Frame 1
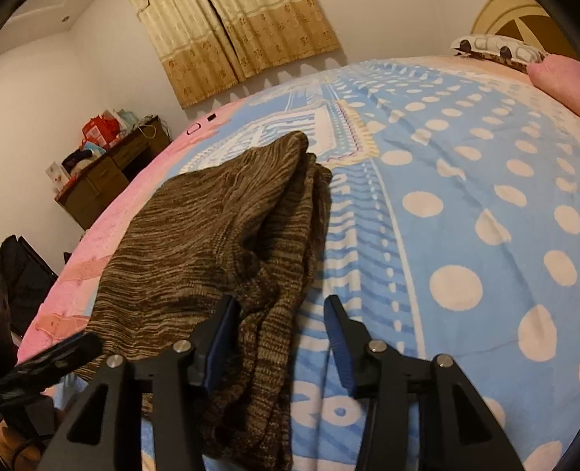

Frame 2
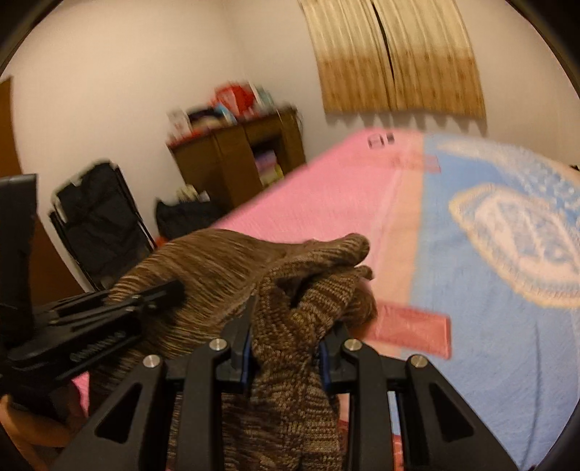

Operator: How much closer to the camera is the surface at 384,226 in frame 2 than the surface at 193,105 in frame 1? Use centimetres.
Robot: 151.5 cm.
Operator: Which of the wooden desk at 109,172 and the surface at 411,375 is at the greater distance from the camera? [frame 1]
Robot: The wooden desk at 109,172.
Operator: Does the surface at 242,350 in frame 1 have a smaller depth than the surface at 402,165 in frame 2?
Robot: Yes.
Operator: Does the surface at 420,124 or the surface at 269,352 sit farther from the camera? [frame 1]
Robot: The surface at 420,124.
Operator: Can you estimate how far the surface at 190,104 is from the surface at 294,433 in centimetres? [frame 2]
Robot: 196.2 cm.
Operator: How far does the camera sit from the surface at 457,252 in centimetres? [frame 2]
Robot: 18.3 cm.
